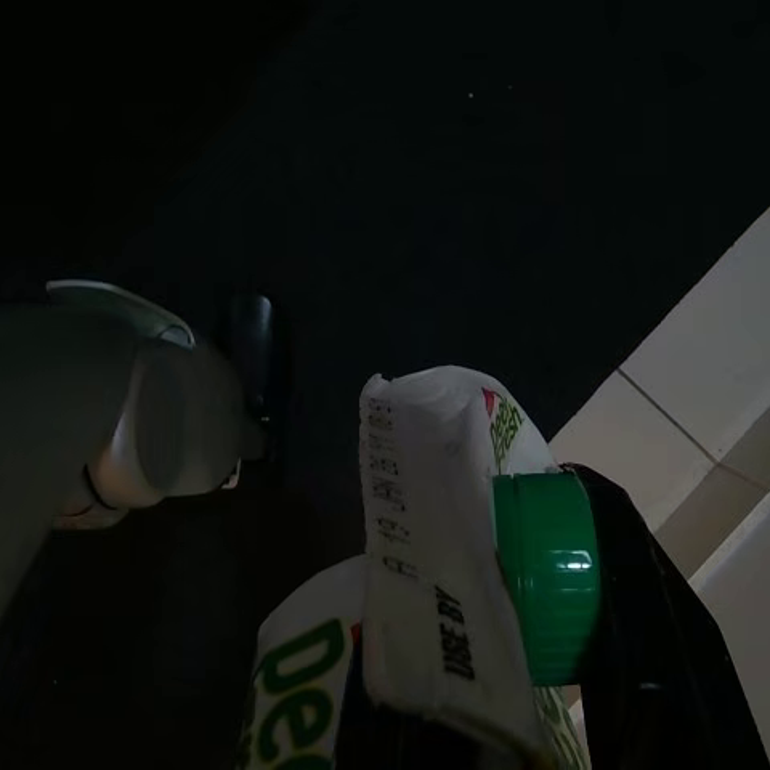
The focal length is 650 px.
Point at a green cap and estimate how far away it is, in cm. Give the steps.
Pixel: (547, 571)
Edge pixels: (540, 473), (560, 685)
Size in the image = √((560 − 540)² + (685 − 473)²) = 213 px
Physical size ≈ 2.3 cm
Depth = focal length × physical size ÷ size in the image = 650 × 2.3 ÷ 213 = 7.0 cm
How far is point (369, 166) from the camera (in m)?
0.613
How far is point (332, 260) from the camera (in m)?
0.619
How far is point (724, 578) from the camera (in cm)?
61.2
